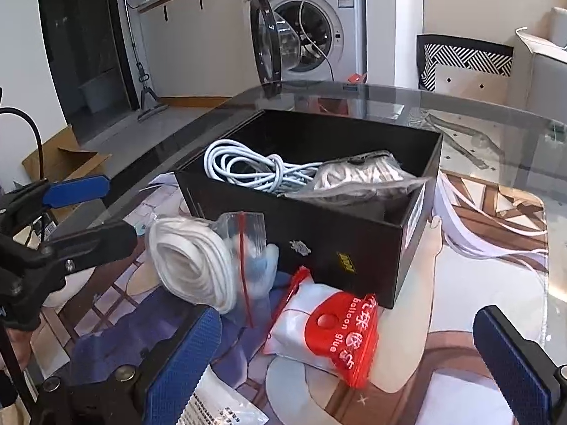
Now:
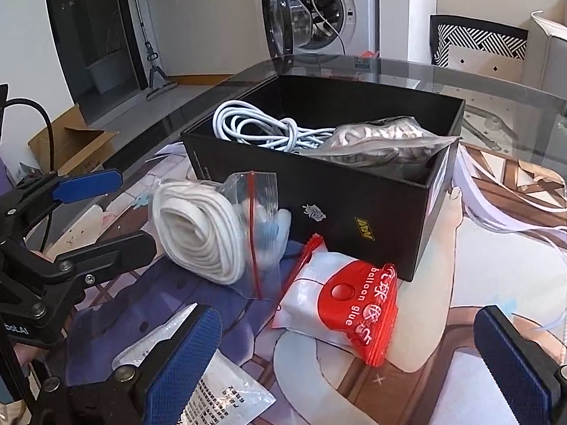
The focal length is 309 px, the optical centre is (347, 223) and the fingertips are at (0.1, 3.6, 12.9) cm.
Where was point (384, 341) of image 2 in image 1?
[366, 365]
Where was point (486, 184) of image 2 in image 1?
[465, 211]
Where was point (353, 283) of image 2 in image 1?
[337, 313]
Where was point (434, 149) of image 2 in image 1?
[409, 188]
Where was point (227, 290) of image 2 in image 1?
[221, 318]
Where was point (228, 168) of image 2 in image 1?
[220, 207]
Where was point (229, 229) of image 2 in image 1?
[222, 263]
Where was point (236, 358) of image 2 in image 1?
[231, 381]
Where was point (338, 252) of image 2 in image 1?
[323, 284]
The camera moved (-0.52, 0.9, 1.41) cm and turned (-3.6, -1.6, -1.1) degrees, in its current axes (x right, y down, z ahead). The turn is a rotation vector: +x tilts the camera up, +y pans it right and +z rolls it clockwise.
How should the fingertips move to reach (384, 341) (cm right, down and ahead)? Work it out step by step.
In image 1: (366, 365)
Lens distortion: too large to triangulate
Estimated depth ≈ 14.4 cm
Right of the camera ≈ 1.8 cm
Down from the camera ≈ 5.8 cm
Offset = (right, down, depth) - fingertips = (1.8, 5.8, 14.4) - (0.1, 3.6, 12.9) = (1.7, 2.2, 1.5) cm
Between the fingers? no
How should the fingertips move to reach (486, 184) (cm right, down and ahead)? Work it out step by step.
In image 1: (465, 211)
Lens distortion: too large to triangulate
Estimated depth ≈ 24.7 cm
Right of the camera ≈ 12.0 cm
Down from the camera ≈ -3.4 cm
Offset = (right, down, depth) - fingertips = (12.0, -3.4, 24.7) - (0.1, 3.6, 12.9) = (11.9, -7.0, 11.8) cm
Between the fingers? no
